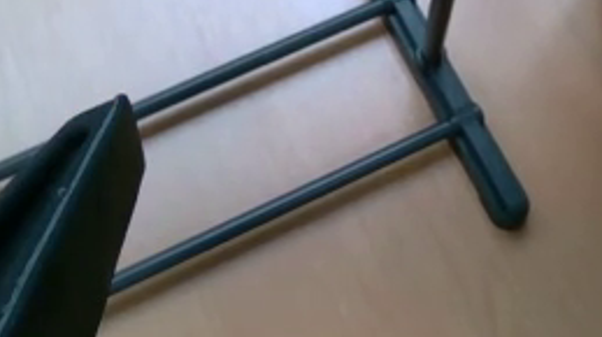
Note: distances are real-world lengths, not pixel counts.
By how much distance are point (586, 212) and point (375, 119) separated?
234 millimetres

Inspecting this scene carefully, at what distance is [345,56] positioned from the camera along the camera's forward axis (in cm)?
80.7

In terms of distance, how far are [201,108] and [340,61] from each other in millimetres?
153

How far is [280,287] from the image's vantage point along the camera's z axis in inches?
29.17

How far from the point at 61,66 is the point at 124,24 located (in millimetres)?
77

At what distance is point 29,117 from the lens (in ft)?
2.629

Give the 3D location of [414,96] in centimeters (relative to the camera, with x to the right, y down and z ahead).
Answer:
(12.1, -7.6, 79.0)

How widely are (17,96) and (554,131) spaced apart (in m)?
0.553

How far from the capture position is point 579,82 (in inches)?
31.03

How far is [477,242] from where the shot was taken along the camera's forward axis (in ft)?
2.442

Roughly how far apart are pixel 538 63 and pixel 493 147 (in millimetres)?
121

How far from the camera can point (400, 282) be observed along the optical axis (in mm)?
737

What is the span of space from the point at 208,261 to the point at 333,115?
0.193 metres

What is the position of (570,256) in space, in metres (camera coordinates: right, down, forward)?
(0.267, 0.087, 0.736)

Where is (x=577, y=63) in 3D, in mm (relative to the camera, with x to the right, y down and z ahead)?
(298, -113, 795)

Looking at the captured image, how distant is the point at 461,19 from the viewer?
32.06 inches

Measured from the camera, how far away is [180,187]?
0.775 meters

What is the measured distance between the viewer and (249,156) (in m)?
0.779
